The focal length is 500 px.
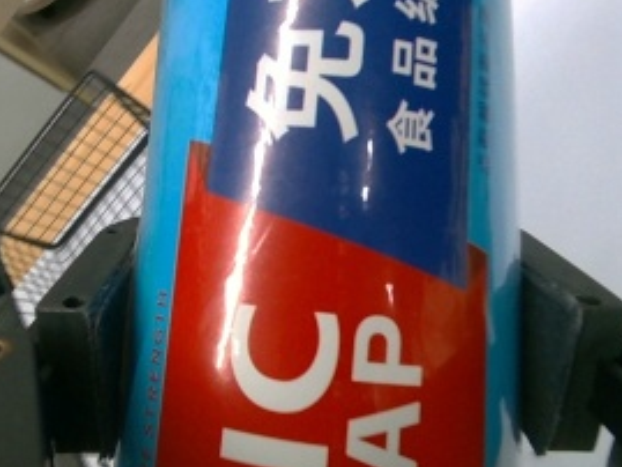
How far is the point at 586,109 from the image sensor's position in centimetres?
26.8

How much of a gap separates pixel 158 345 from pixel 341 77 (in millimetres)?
43

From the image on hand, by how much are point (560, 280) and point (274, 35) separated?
0.181 ft

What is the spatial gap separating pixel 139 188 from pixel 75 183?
7.3cm

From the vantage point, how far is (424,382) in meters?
0.064

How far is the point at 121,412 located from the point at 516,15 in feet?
1.011

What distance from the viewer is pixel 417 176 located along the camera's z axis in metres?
0.066

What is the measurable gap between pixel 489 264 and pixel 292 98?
0.114 ft

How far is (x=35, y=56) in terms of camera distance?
1.196 m

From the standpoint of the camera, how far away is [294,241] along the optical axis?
63 mm

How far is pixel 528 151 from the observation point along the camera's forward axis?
27.3 centimetres

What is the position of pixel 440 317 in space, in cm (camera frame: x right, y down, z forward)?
(1.6, 1.1, 6.6)

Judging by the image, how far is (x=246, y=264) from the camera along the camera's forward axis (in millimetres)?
63

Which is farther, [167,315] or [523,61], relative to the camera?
[523,61]

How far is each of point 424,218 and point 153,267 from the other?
0.123ft

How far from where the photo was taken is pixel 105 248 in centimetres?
8.4

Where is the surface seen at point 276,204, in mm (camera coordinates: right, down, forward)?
(-5, -4, 64)

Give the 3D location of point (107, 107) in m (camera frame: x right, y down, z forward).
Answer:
(-0.156, -0.097, 0.366)

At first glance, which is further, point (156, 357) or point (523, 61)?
point (523, 61)

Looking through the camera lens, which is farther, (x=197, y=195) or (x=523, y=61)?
(x=523, y=61)

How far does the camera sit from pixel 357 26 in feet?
0.215
